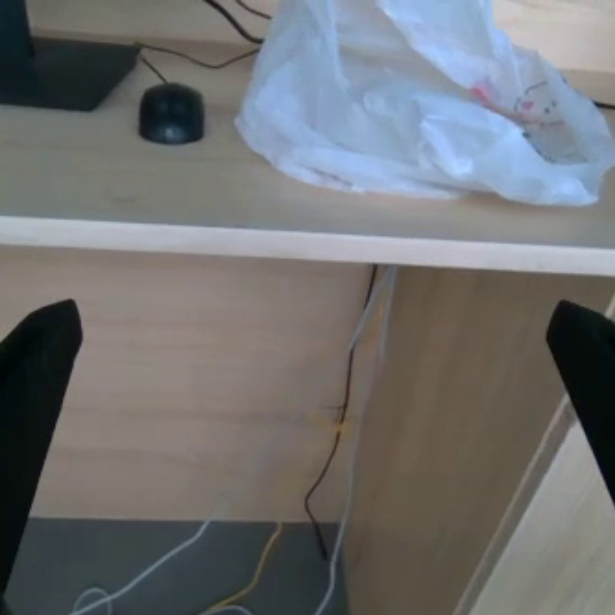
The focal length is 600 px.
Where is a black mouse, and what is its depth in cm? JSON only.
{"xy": [170, 104], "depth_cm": 45.6}
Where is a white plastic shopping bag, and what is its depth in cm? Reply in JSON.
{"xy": [399, 104], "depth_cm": 35.9}
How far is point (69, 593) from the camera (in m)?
1.128
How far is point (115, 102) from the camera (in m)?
0.522
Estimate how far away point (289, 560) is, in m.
1.184
